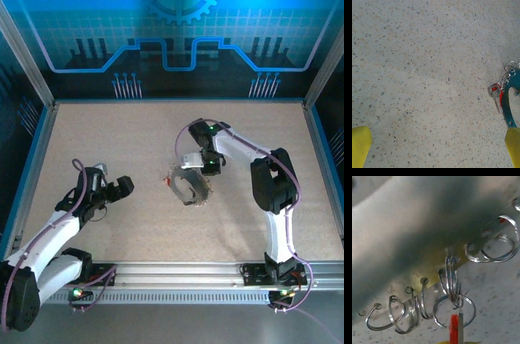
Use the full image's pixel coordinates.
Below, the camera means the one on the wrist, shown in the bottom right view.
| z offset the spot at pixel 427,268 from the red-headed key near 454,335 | 0.03 meters |
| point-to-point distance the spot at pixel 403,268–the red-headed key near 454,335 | 0.05 meters |
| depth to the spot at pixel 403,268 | 0.11 meters |
